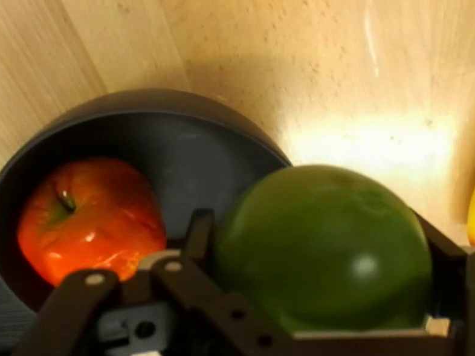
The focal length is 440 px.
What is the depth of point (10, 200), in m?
0.217
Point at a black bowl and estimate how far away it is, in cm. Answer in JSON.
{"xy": [199, 162], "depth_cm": 26.9}
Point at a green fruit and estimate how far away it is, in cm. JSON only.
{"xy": [326, 259], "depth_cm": 12.0}
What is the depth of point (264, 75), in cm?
24.1
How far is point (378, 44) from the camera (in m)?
0.234
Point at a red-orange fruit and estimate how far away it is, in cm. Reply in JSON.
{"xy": [92, 220], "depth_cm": 22.0}
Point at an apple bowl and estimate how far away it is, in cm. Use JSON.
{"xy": [162, 101], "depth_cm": 19.0}
